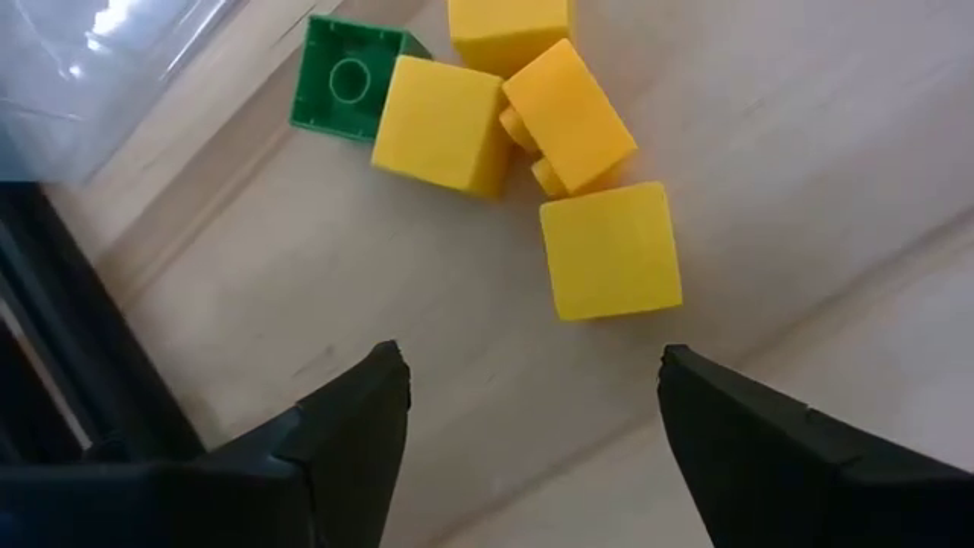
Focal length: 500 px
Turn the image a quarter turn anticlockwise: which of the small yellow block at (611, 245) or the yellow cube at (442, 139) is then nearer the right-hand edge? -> the small yellow block
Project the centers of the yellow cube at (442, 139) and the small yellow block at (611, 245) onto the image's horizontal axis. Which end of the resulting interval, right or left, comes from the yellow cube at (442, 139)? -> left
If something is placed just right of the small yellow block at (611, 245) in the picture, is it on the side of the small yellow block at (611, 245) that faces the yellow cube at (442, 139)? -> no
